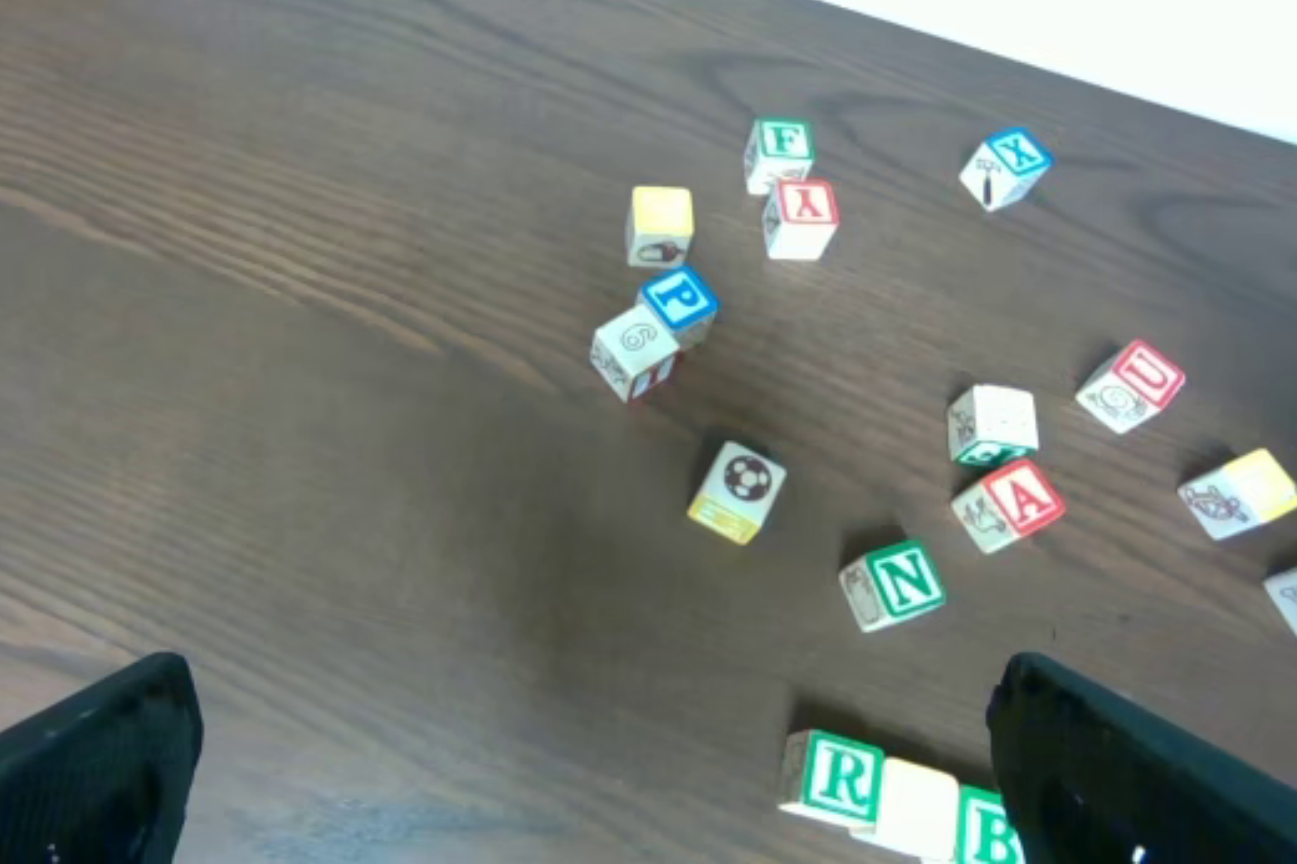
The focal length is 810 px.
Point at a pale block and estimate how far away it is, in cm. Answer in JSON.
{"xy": [636, 349], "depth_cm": 38.1}
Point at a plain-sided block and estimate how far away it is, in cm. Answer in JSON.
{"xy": [989, 414], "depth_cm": 38.2}
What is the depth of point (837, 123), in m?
0.499
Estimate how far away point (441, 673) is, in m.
0.339
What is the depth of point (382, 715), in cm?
33.0
